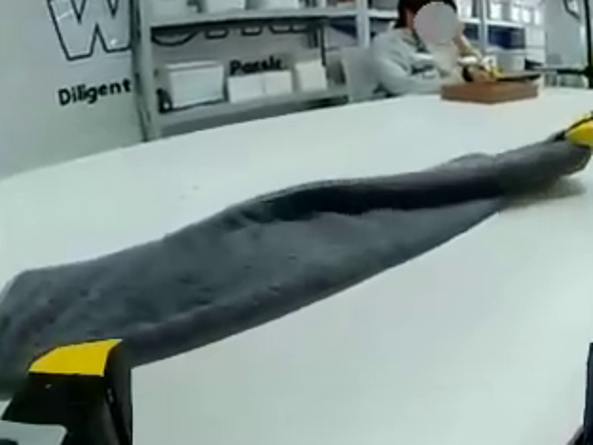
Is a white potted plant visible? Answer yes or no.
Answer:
No.
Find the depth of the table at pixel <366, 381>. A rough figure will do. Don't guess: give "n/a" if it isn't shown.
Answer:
226 millimetres.
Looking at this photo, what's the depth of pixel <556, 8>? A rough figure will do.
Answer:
4169 millimetres.
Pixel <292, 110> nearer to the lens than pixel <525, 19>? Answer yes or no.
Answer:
Yes.
